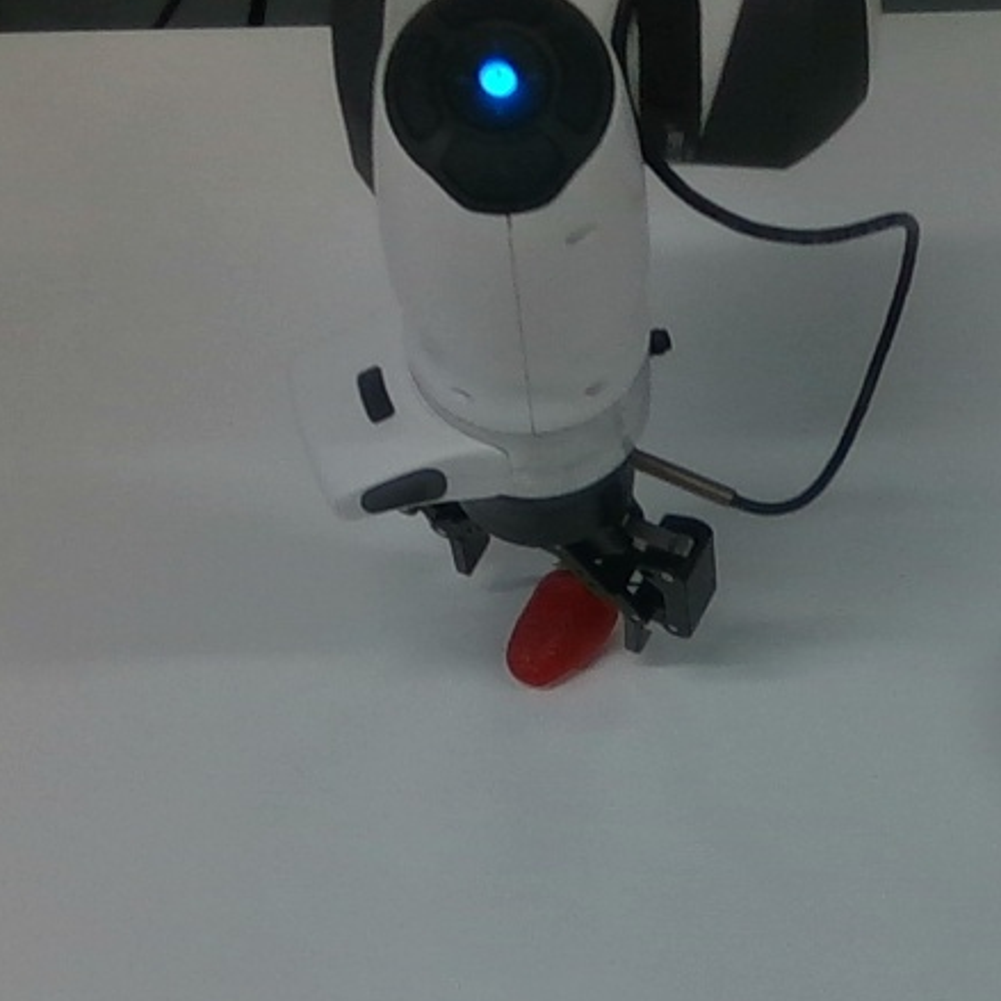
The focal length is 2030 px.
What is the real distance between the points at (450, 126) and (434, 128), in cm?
0.7
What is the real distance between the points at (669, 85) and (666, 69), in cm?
0.5
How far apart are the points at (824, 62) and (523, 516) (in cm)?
20.3
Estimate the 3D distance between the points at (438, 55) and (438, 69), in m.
0.004
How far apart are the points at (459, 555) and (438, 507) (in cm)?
3.3
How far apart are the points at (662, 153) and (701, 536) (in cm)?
17.1
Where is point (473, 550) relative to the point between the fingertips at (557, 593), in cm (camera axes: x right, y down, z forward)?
-3.7, -1.9, -0.9
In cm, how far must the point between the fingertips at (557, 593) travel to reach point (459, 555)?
4.8
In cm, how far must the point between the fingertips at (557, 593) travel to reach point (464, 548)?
4.8
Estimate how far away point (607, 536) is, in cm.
81.9
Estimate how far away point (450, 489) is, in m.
0.735
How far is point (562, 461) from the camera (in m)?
0.725
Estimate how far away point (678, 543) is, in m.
0.822
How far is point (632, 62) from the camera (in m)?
0.665
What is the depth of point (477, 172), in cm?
59.5
